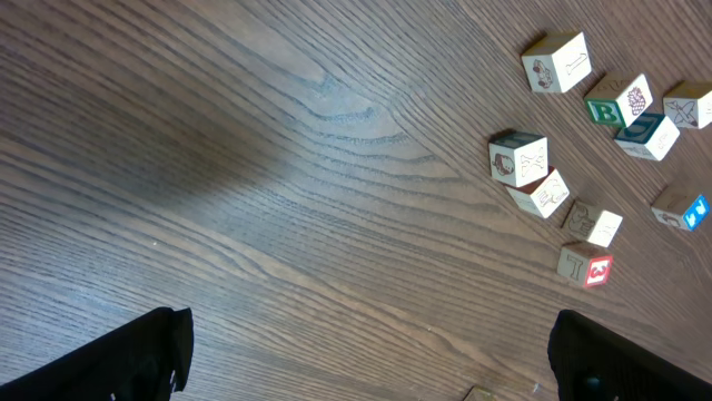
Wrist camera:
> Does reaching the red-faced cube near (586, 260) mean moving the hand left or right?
right
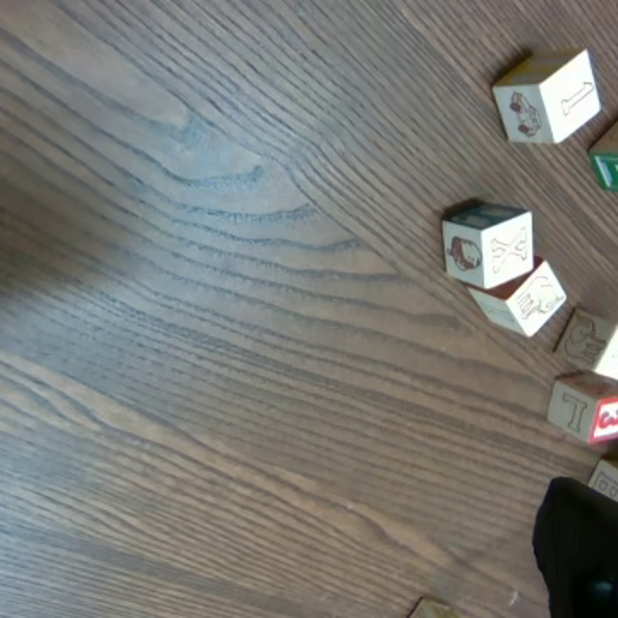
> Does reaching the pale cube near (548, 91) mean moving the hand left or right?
right
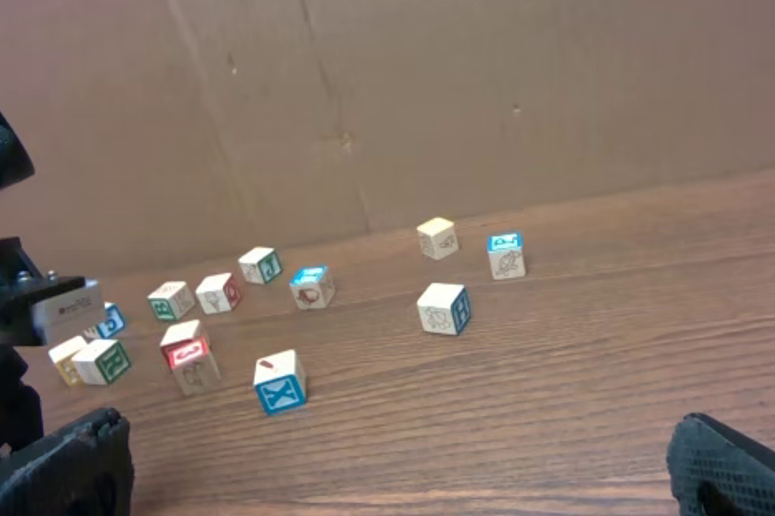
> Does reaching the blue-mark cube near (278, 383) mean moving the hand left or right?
left
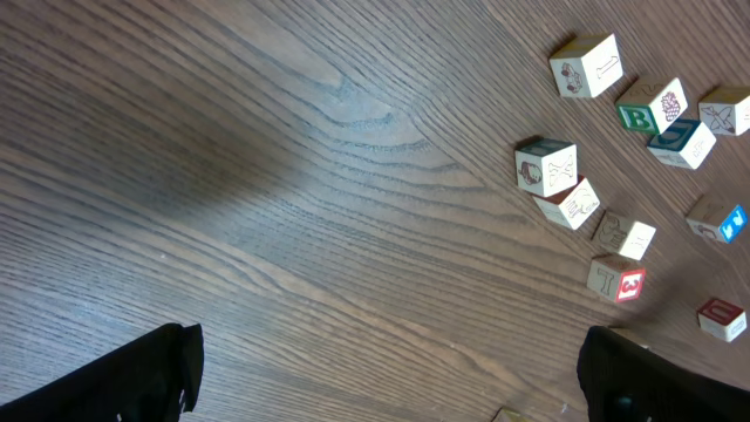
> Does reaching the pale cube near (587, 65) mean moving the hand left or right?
right
